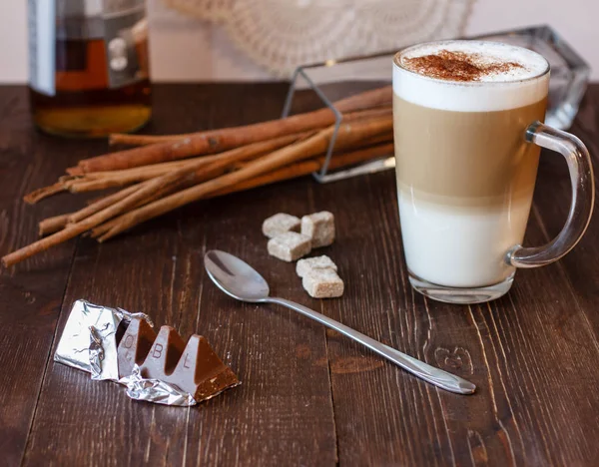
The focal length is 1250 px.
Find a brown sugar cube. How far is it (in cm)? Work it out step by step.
Position in the image: (290, 245)
Edges: (268, 247), (310, 244)
Span in the image = sqrt((310 - 268)^2 + (247 - 244)^2) = 42 px
Actual span: about 2.3 cm
Distance from the camera = focal length * actual span / span in the image = 1250 * 2.3 / 42 = 68.5 cm
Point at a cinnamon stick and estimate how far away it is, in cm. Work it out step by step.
Position in the image: (234, 134)
Edges: (84, 170), (389, 98)
Span in the image = sqrt((389 - 84)^2 + (170 - 98)^2) = 313 px
Actual span: about 18.5 cm
Distance from the camera = focal length * actual span / span in the image = 1250 * 18.5 / 313 = 73.9 cm
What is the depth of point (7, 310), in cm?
61.8
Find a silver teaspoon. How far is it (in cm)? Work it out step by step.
Position in the image: (258, 293)
Edges: (204, 261), (471, 393)
Span in the image = sqrt((471 - 204)^2 + (393 - 261)^2) = 298 px
Actual span: about 15.1 cm
Distance from the camera = focal length * actual span / span in the image = 1250 * 15.1 / 298 = 63.3 cm
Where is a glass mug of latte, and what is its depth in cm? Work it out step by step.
Position in the image: (475, 167)
Edges: (469, 41), (483, 300)
Span in the image = sqrt((483 - 469)^2 + (300 - 41)^2) = 259 px
Actual span: about 12.5 cm
Distance from the camera = focal length * actual span / span in the image = 1250 * 12.5 / 259 = 60.3 cm
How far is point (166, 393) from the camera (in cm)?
55.0
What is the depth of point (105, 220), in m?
0.684
